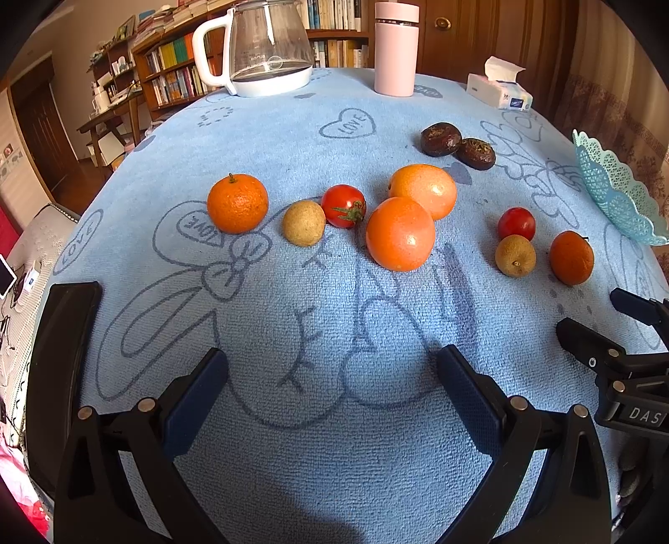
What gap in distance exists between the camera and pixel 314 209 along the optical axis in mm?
138

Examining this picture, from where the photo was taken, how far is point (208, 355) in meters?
0.10

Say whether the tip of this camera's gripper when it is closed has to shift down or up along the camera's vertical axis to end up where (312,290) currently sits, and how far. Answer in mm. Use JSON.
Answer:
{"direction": "up", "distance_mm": 27}

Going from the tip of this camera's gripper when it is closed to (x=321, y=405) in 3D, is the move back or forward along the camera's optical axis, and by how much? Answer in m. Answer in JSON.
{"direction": "back", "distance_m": 0.034}

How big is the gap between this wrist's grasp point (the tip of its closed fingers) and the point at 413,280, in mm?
54

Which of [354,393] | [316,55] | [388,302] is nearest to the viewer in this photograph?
[354,393]

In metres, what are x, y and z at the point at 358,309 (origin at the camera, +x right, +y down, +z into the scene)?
(0.013, 0.016, 0.122)

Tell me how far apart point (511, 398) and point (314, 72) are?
572 millimetres

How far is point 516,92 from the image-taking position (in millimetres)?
302

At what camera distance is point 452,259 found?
0.14 m

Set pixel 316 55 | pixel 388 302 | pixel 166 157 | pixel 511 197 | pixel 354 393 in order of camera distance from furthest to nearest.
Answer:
pixel 316 55
pixel 166 157
pixel 511 197
pixel 388 302
pixel 354 393

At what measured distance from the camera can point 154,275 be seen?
13.4 centimetres

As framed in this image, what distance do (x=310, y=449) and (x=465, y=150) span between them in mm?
253

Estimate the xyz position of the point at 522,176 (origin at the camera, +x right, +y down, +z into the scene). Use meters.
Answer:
(0.198, -0.103, 0.199)

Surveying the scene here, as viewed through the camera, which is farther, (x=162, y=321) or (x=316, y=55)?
(x=316, y=55)

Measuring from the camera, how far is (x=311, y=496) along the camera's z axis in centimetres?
7.2

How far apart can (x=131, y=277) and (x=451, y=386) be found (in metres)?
0.19

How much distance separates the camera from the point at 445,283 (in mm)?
130

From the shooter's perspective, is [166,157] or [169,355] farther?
[166,157]

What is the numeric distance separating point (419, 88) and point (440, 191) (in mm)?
362

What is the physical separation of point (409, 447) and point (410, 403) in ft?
0.06

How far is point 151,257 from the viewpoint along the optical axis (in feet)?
0.47

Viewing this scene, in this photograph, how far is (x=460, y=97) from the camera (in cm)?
33.6

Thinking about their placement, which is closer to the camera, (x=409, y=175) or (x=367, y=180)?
(x=409, y=175)

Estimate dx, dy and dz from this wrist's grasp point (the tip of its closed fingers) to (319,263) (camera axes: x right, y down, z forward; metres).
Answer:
(-0.007, -0.042, 0.008)

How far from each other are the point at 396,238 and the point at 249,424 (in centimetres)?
10.7

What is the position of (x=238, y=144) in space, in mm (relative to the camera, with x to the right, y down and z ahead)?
(-93, -131, 222)
